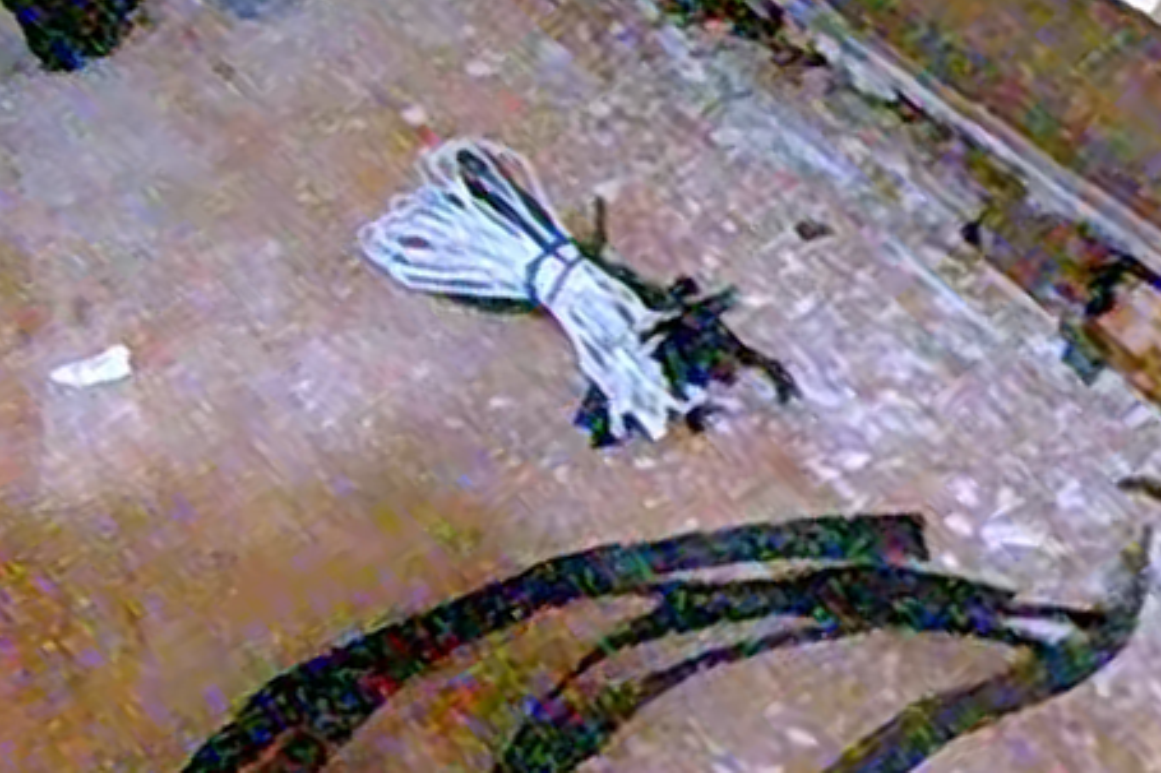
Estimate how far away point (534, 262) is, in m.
0.603
